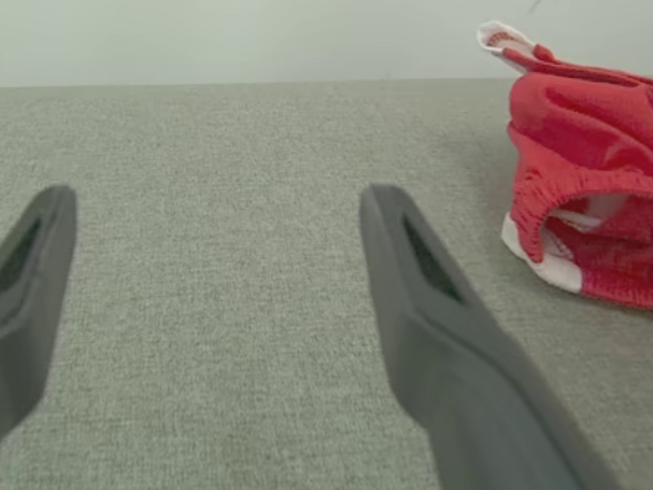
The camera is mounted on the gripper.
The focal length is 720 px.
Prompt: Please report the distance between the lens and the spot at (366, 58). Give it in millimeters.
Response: It's roughly 581 millimeters from the lens.

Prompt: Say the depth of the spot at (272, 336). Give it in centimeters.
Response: It's roughly 23.3 centimeters from the lens.

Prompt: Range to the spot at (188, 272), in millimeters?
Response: Close to 252 millimeters.

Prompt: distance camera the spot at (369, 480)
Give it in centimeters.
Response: I'd estimate 19.9 centimeters.

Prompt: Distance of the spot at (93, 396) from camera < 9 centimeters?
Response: No

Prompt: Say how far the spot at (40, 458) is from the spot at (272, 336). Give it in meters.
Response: About 0.077 meters.

